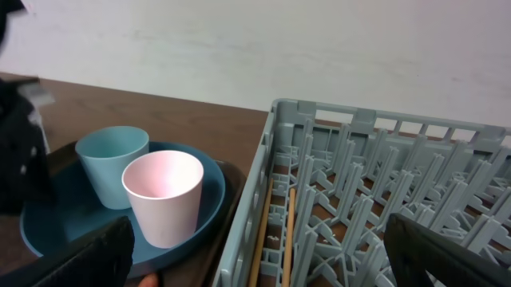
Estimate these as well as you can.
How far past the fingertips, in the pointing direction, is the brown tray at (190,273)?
The gripper's remaining advance to be level with the brown tray at (190,273) is 104 millimetres.
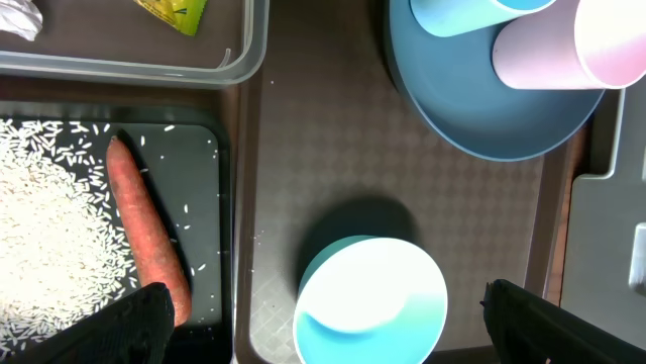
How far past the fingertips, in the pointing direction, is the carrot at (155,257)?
The gripper's remaining advance to be level with the carrot at (155,257) is 102 millimetres.
